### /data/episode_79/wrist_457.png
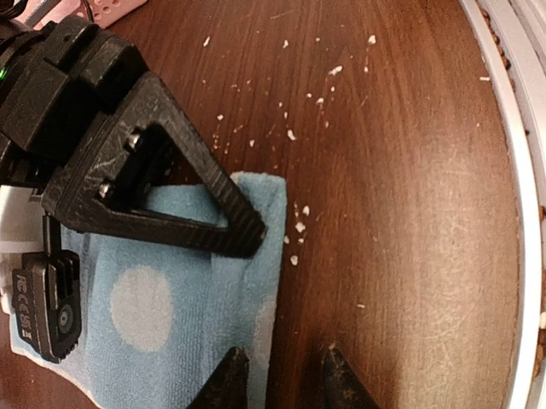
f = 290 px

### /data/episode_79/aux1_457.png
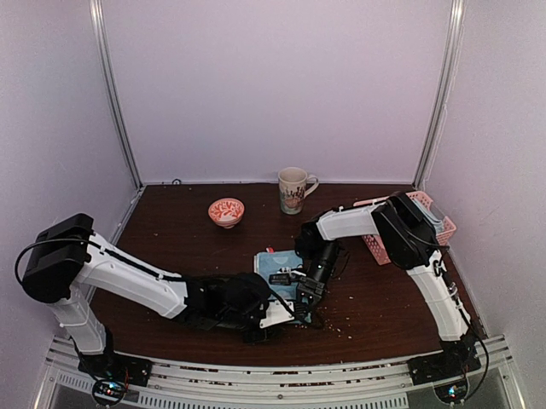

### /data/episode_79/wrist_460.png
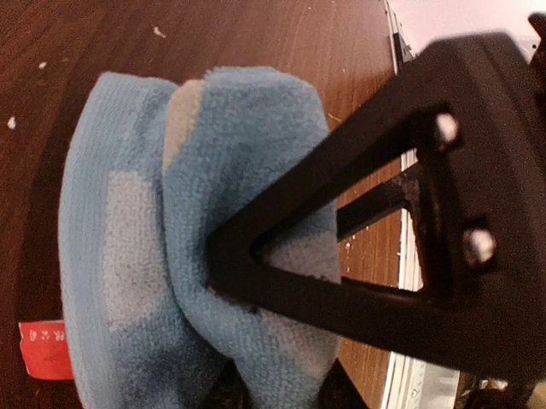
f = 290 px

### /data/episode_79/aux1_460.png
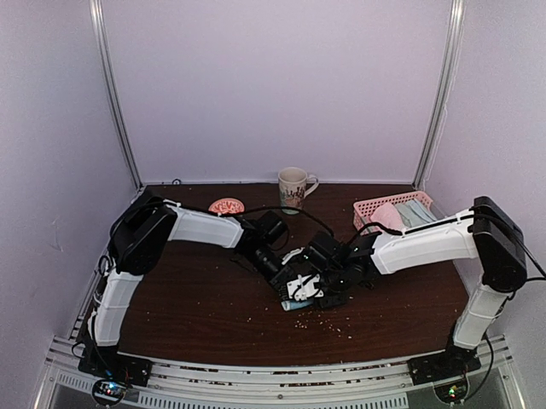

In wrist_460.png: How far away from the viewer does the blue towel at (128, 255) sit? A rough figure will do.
roughly 70 mm

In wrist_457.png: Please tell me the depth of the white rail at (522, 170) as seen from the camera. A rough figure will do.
roughly 103 mm

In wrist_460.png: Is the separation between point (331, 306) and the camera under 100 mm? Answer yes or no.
yes

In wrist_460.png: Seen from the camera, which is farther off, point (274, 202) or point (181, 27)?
point (181, 27)

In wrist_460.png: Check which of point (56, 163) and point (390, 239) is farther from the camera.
point (390, 239)

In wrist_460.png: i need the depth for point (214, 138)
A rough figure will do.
roughly 70 mm

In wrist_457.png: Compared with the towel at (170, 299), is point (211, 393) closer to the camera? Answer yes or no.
yes

